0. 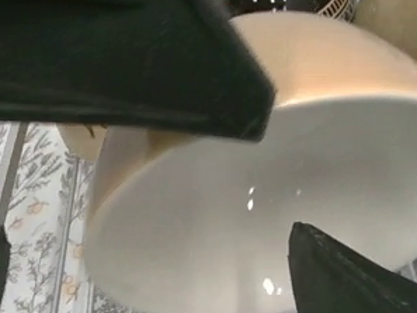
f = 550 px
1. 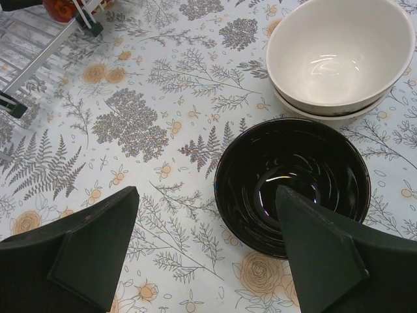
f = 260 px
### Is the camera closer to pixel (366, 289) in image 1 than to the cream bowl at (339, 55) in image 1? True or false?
true

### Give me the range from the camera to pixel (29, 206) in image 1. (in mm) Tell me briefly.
Somewhere near 327 mm.

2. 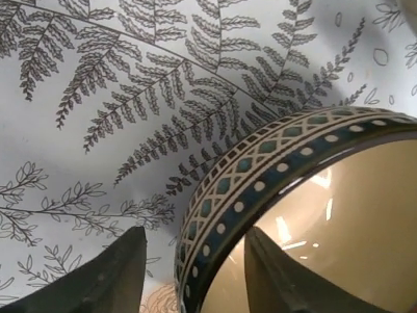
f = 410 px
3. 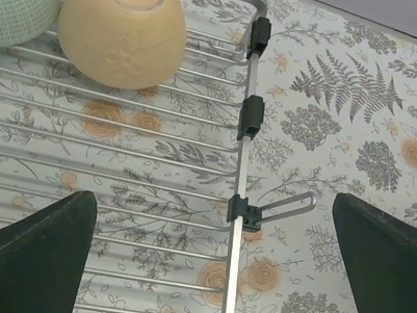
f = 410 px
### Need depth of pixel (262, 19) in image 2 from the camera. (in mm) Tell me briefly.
Depth: 141 mm.

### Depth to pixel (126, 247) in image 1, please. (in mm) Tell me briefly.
Depth: 127 mm.

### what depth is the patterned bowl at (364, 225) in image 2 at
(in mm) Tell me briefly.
Approximately 172 mm.

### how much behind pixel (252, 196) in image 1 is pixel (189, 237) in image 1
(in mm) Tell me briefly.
Approximately 40 mm.

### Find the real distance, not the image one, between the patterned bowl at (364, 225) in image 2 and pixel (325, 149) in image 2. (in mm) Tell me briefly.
That's roughly 85 mm.

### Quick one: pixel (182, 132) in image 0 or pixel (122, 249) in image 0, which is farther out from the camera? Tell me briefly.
Looks like pixel (122, 249) in image 0.

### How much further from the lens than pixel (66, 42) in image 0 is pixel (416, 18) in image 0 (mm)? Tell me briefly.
Pixel (416, 18) in image 0 is farther by 208 mm.

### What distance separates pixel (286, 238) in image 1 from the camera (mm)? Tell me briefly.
About 129 mm from the camera.

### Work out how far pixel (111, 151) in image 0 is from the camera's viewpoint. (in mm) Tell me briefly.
Roughly 132 mm from the viewpoint.

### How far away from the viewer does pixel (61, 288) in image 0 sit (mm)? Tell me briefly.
Close to 358 mm.

